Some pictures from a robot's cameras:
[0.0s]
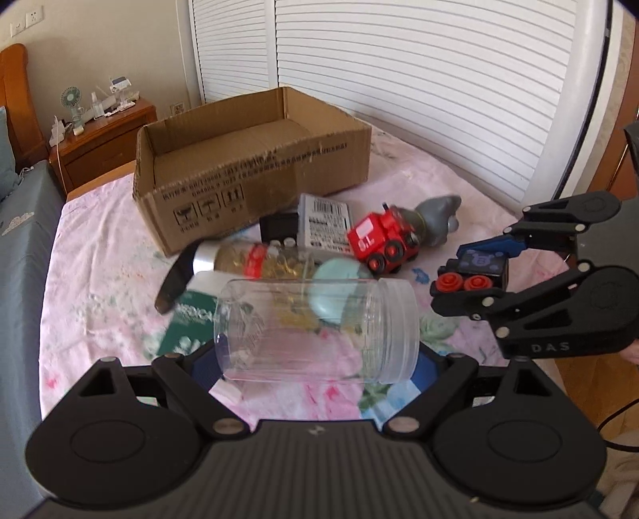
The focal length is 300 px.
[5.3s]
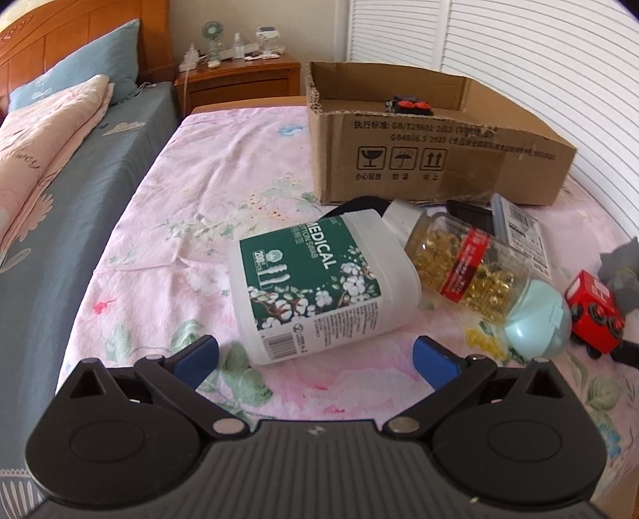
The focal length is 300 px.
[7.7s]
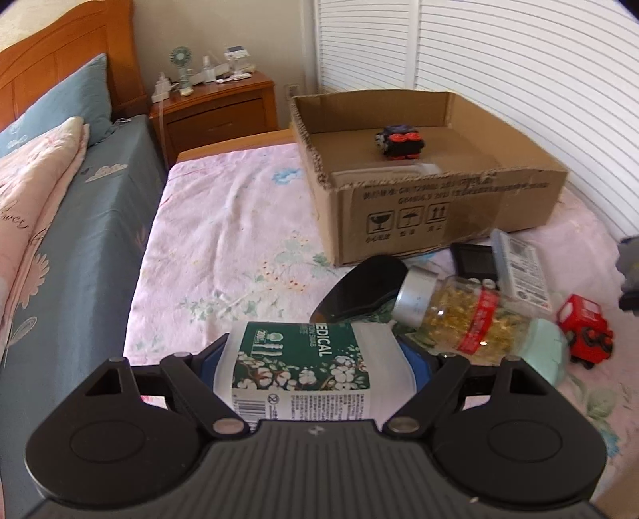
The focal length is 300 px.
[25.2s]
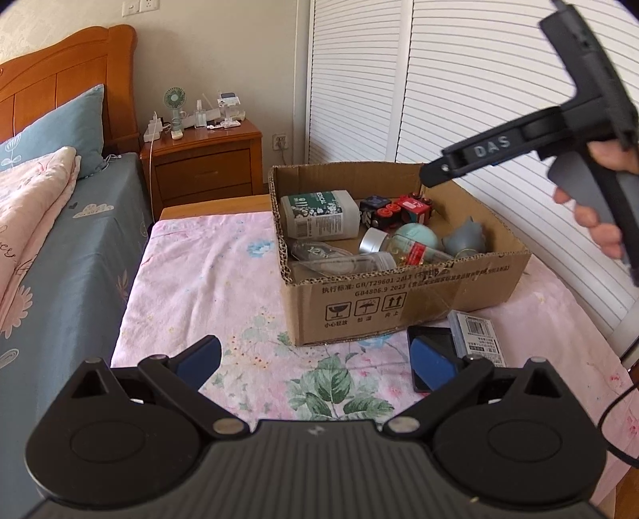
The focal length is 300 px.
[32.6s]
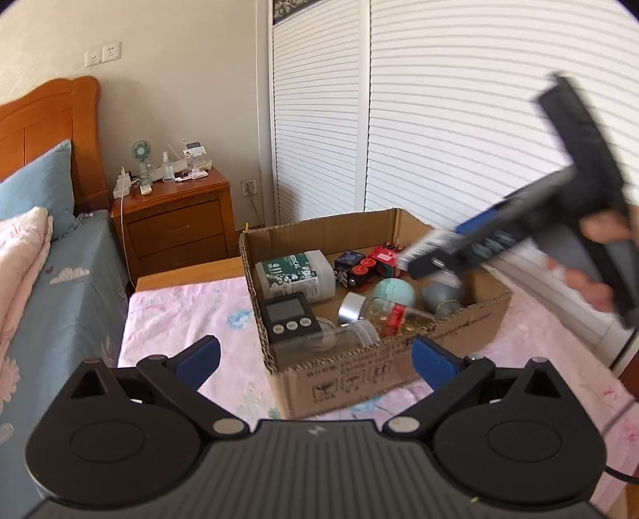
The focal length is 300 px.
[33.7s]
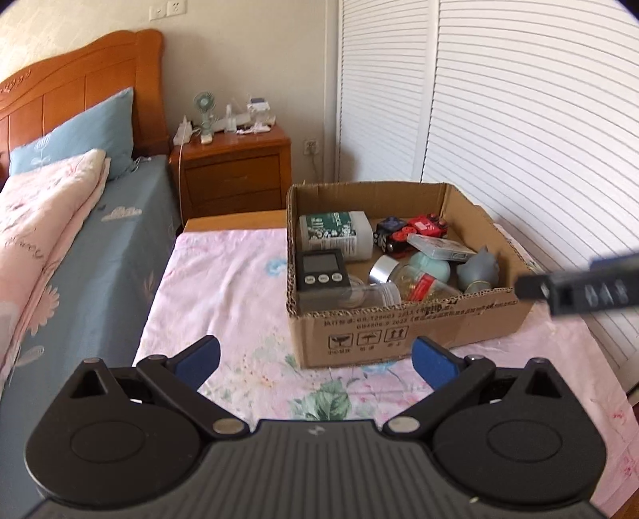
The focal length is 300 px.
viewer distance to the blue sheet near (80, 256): 53.8 centimeters
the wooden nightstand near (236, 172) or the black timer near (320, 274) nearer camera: The black timer
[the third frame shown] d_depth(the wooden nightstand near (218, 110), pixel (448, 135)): 54.7 centimeters
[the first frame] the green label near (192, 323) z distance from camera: 18.0 centimeters
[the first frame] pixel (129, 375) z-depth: 7.9 centimeters
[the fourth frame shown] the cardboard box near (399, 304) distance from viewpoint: 24.0 centimeters
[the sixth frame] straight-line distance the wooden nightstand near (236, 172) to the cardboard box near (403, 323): 100.6 centimeters
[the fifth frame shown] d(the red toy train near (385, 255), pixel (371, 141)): 51.1 centimeters
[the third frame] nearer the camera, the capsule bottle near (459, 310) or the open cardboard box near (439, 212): The capsule bottle
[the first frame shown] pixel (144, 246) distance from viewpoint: 28.9 centimeters
